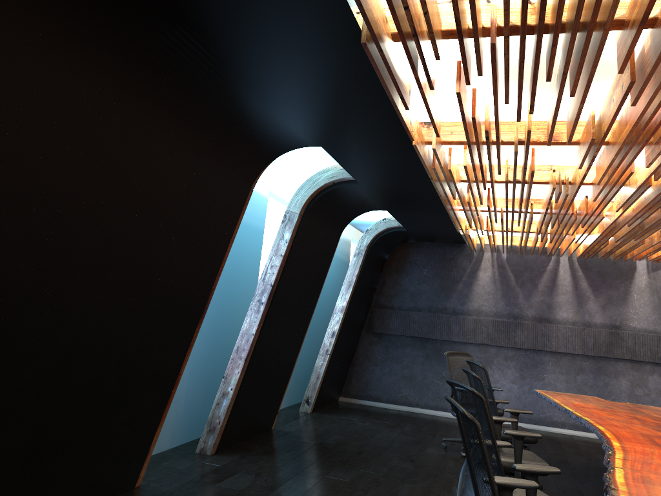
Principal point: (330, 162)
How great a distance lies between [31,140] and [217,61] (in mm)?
1162

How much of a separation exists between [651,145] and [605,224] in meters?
3.09

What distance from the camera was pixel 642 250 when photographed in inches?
333

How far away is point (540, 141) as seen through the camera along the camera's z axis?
15.1 ft

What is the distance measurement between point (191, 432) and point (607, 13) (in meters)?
6.27

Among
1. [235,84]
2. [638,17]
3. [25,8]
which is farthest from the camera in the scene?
[235,84]

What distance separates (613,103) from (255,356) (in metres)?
4.66

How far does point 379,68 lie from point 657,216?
4691 millimetres

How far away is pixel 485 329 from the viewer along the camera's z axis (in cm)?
1018

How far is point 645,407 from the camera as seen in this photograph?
7.07m

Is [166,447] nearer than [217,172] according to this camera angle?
No

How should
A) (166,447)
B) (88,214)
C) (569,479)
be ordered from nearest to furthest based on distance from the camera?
(88,214)
(166,447)
(569,479)

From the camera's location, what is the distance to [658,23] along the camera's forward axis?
8.78 feet

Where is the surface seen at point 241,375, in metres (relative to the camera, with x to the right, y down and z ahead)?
(-0.98, 2.34, 6.23)

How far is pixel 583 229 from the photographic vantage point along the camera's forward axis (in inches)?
295

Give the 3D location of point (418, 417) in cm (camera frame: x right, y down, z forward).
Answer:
(150, 434, 965)

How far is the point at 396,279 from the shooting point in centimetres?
1089

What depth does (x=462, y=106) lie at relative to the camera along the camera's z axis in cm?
353

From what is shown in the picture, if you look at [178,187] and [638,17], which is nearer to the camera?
[638,17]

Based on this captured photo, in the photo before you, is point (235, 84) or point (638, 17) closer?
point (638, 17)

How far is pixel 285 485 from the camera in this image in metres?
5.26

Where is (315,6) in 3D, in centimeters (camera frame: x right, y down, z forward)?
(-7, -77, 279)

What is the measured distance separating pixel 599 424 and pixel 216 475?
3639 millimetres
